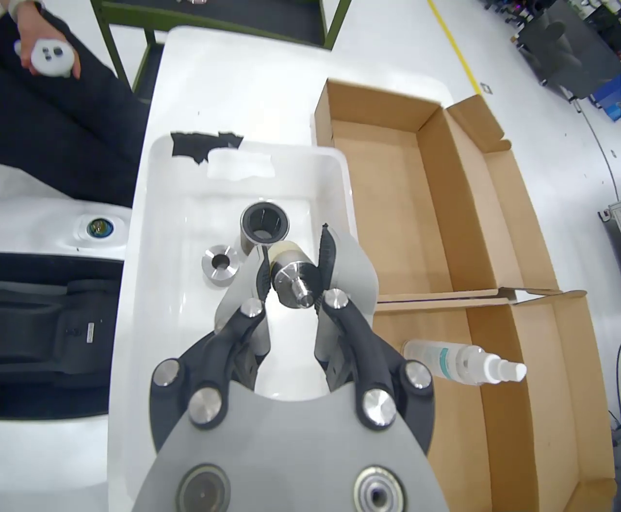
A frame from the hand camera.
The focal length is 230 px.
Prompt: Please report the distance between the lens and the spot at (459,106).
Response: 37.2 centimetres.

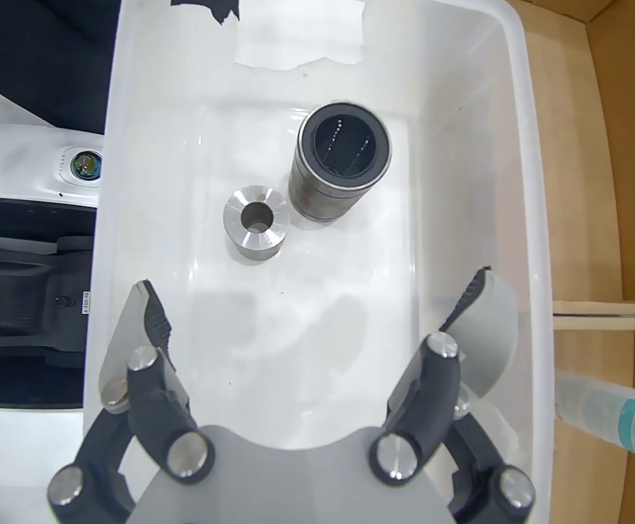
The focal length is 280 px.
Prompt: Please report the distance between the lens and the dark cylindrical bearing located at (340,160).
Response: 17.4 centimetres.

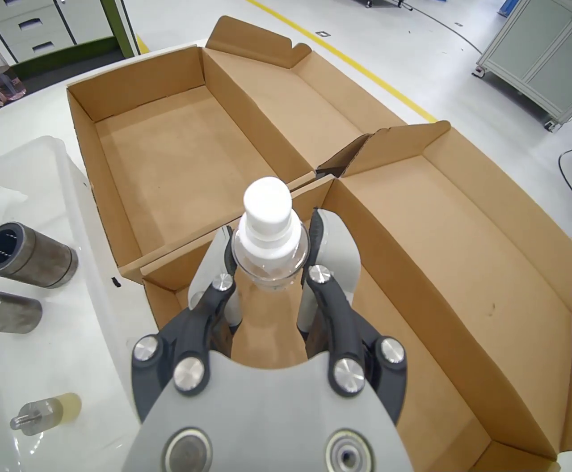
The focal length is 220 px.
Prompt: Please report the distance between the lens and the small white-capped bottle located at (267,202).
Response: 7.7 centimetres.

